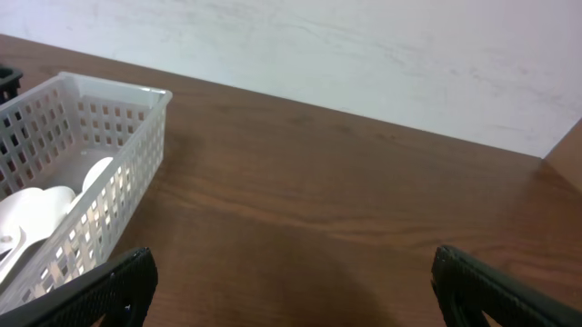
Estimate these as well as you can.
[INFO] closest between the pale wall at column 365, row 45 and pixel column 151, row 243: pixel column 151, row 243
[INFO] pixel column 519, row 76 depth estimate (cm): 55
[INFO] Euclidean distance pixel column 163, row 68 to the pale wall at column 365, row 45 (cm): 40
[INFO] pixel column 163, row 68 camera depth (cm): 60
